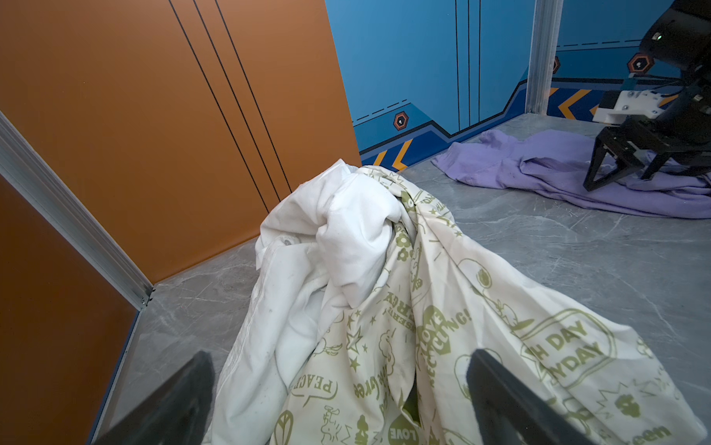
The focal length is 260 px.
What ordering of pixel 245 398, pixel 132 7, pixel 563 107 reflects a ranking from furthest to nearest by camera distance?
pixel 563 107
pixel 132 7
pixel 245 398

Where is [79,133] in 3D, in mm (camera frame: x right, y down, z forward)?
(-504, -151, 451)

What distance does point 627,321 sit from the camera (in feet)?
1.028

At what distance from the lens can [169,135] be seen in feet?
1.666

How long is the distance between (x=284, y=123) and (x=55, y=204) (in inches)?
17.76

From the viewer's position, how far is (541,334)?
16.4 centimetres

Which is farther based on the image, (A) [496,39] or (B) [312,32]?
(A) [496,39]

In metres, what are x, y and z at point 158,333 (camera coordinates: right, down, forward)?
(-0.359, 0.188, 0.465)

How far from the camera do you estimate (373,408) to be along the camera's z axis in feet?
0.780

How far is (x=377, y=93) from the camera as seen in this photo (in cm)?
64.5

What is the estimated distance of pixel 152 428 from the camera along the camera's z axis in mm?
61

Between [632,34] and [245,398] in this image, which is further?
[632,34]

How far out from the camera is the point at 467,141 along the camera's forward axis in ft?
2.522

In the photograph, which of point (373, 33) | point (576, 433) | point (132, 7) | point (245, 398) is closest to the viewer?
point (576, 433)

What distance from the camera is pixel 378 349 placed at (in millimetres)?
263

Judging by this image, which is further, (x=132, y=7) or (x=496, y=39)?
(x=496, y=39)

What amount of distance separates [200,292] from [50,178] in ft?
1.070

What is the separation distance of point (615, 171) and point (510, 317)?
36.8cm

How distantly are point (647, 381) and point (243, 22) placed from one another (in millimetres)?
660

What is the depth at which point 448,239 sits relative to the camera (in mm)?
204

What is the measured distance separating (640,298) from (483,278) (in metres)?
0.296

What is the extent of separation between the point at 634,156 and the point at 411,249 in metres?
0.357

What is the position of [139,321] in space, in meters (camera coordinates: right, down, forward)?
(-0.448, 0.192, 0.527)
